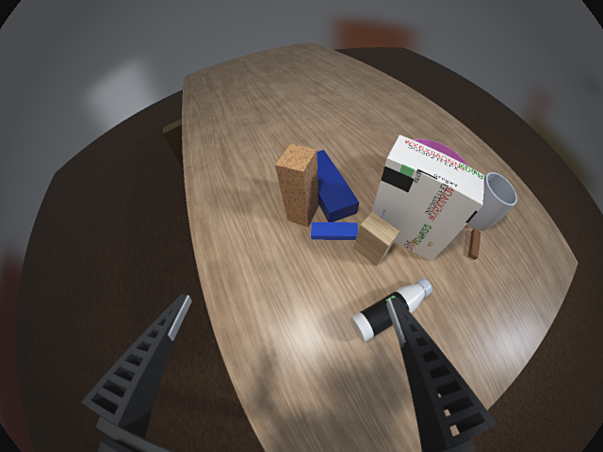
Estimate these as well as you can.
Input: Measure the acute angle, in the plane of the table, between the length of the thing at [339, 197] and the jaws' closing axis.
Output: Approx. 70 degrees
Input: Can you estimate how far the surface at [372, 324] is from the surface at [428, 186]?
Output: Approx. 0.196 m
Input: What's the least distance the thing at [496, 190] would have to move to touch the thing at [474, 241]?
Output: Approx. 0.011 m
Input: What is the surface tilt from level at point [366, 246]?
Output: Approx. 90 degrees
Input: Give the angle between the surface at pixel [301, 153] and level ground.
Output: Approx. 0 degrees
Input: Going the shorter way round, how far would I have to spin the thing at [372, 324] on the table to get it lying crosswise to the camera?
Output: Approx. 25 degrees
